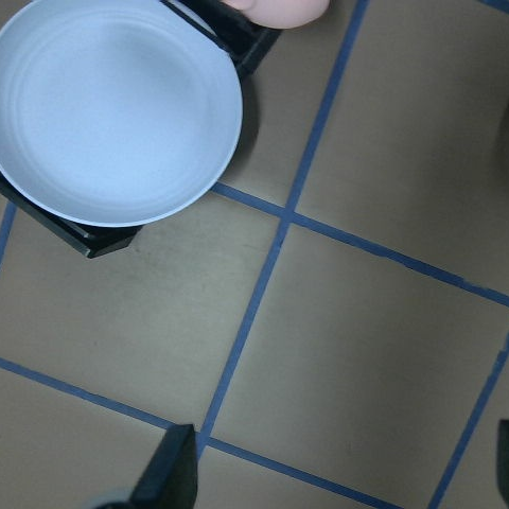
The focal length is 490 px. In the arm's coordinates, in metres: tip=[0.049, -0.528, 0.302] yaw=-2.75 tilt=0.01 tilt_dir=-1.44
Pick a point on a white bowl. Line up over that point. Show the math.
White bowl: pixel (109, 105)
Where the gripper would land: (319, 284)
Offset right in the image ≈ -0.178 m
Offset up in the image ≈ 0.164 m
Image right, in the arm's axes = (cos(yaw), sin(yaw)) = (cos(-2.75), sin(-2.75)) = (-0.924, -0.382)
Image up, in the arm's axes = (-sin(yaw), cos(yaw)) = (0.382, -0.924)
Move = offset right × image right + offset up × image up = -0.178 × (-0.924, -0.382) + 0.164 × (0.382, -0.924) = (0.227, -0.084) m
Target = tip + move = (0.049, -0.528) + (0.227, -0.084) = (0.276, -0.612) m
Distance to move = √(0.227² + (-0.084)²) = 0.242 m
Already lined up (within 0.02 m)? 0.242 ≥ 0.02, so no
